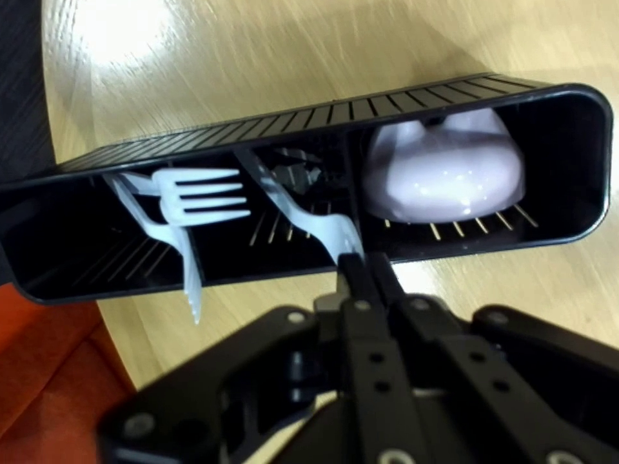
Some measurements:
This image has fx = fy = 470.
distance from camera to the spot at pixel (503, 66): 27.9 cm.
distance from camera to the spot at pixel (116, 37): 27.6 cm.
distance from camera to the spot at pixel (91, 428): 56.3 cm.
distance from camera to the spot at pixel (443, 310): 13.0 cm.
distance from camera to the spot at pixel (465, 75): 27.8 cm.
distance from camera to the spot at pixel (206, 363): 10.1 cm.
